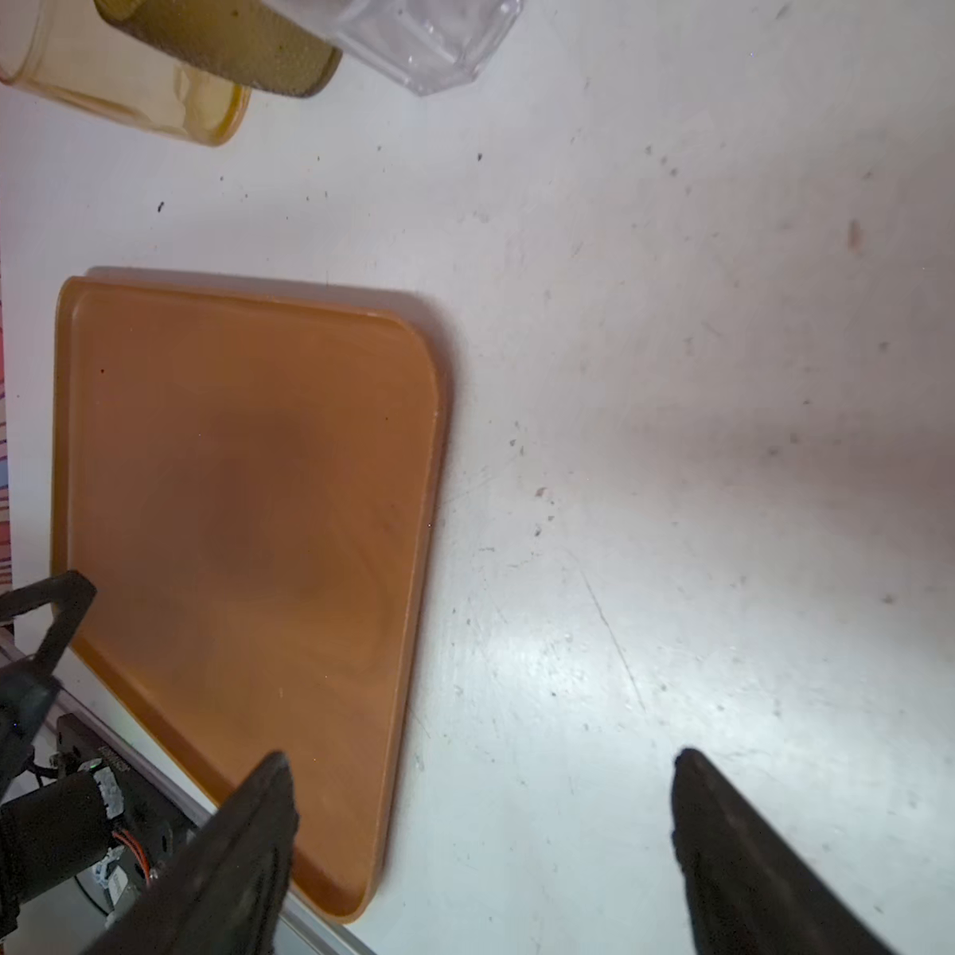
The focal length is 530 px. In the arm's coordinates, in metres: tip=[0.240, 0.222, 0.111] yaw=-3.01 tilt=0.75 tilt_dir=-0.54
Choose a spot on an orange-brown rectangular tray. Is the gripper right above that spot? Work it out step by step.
Orange-brown rectangular tray: pixel (251, 419)
Spot straight below the gripper: (643, 633)
Gap right in the image ≈ -0.209 m
Gap up in the image ≈ 0.073 m
Image right, in the arm's axes = (cos(yaw), sin(yaw)) = (cos(-3.01), sin(-3.01)) = (-0.991, -0.131)
Image up, in the arm's axes = (-sin(yaw), cos(yaw)) = (0.131, -0.991)
Move = gap right × image right + gap up × image up = -0.209 × (-0.991, -0.131) + 0.073 × (0.131, -0.991) = (0.217, -0.045) m
New position = tip + move = (0.240, 0.222) + (0.217, -0.045) = (0.457, 0.177) m
Length of the move = √(0.217² + (-0.045)²) = 0.222 m
Lined up (within 0.02 m)? 0.222 ≥ 0.02, so no
